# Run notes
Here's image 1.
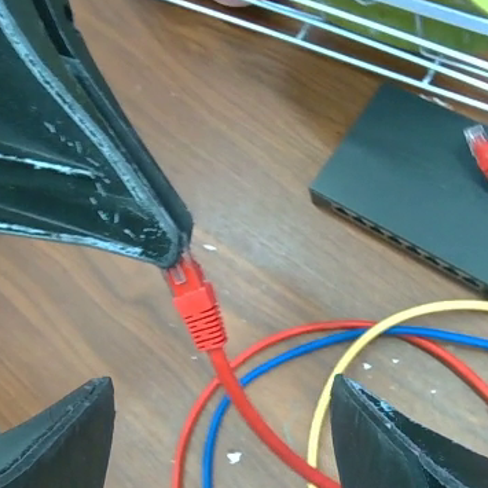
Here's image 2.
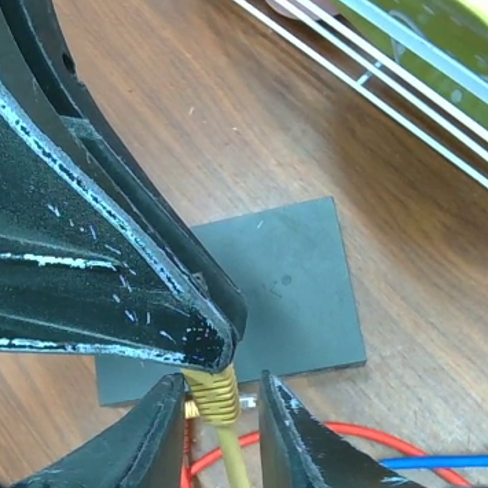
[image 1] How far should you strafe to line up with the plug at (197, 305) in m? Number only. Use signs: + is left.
0.008
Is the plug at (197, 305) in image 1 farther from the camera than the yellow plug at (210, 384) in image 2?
Yes.
